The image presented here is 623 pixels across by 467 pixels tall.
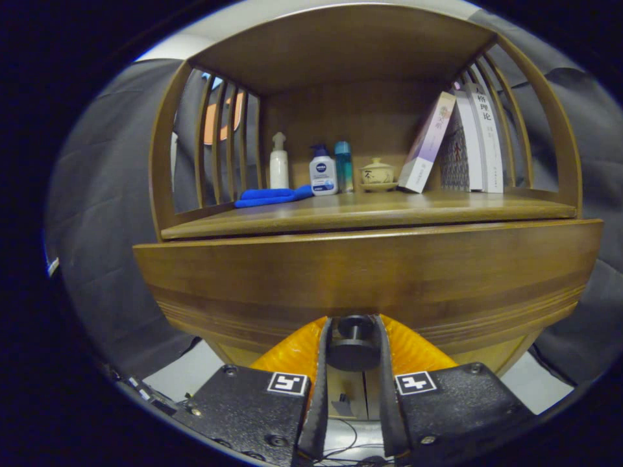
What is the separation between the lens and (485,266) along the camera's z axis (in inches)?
4.33

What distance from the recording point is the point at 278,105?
0.48 metres

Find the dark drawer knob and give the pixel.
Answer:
(353, 346)

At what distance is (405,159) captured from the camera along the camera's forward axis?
43.7 cm

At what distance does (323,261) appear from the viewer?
141 mm

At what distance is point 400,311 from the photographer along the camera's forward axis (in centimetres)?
13.7

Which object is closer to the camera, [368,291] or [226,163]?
[368,291]

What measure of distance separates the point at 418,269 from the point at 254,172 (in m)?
0.50

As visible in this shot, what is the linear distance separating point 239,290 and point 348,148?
16.25 inches

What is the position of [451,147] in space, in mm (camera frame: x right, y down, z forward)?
(276, -211, 324)

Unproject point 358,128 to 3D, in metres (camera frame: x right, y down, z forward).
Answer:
(0.102, -0.299, 0.447)

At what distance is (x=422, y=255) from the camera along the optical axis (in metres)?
0.12

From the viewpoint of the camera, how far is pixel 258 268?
15.8 cm

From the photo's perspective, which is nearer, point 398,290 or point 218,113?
point 398,290

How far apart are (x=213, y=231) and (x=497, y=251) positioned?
0.792 ft

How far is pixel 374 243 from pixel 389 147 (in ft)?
1.39

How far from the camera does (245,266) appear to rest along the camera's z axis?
0.528ft

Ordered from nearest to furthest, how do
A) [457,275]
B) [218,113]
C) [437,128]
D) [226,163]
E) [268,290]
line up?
[457,275], [268,290], [437,128], [218,113], [226,163]
